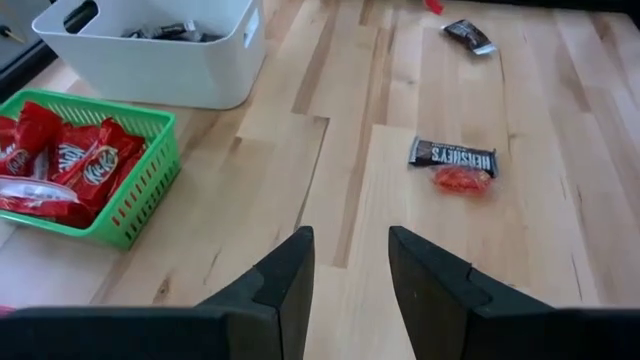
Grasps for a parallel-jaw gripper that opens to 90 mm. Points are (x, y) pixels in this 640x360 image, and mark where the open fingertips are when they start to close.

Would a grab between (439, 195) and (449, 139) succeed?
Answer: Yes

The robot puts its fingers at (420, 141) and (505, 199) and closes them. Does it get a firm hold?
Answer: No

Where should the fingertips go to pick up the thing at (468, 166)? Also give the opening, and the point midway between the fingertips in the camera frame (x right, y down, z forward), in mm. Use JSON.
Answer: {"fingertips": [[448, 206], [463, 136]], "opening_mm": 85, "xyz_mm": [119, -13, 289]}

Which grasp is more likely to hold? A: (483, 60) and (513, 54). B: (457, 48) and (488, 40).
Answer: B

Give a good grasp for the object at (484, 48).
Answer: [[468, 56], [497, 50]]

